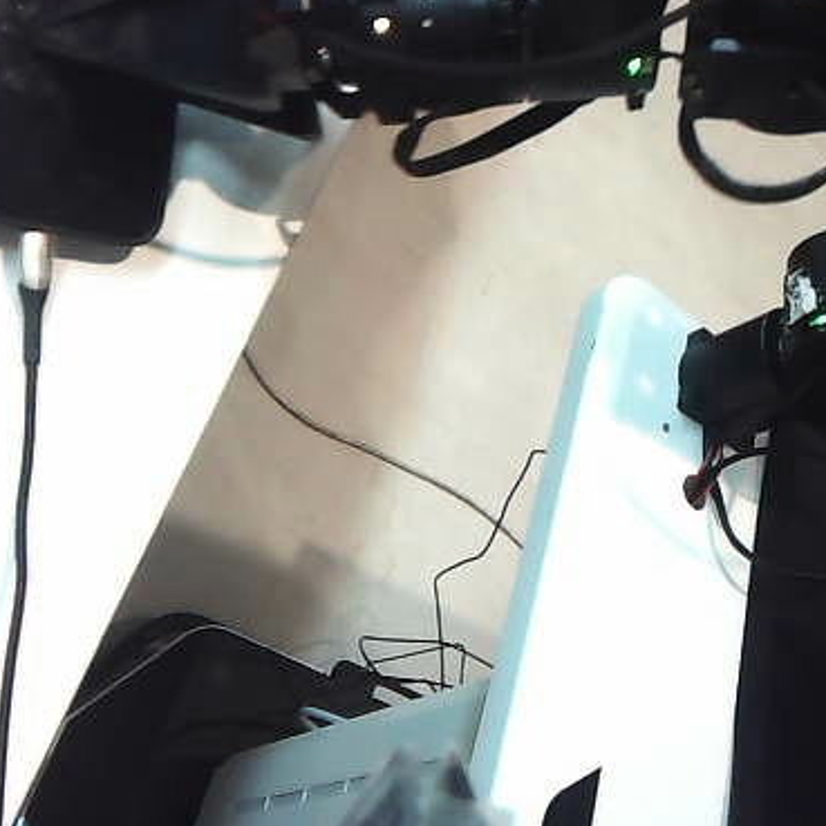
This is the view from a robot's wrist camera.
* **fingertip plane to the phone at <34, 139> (cm):** 26.2
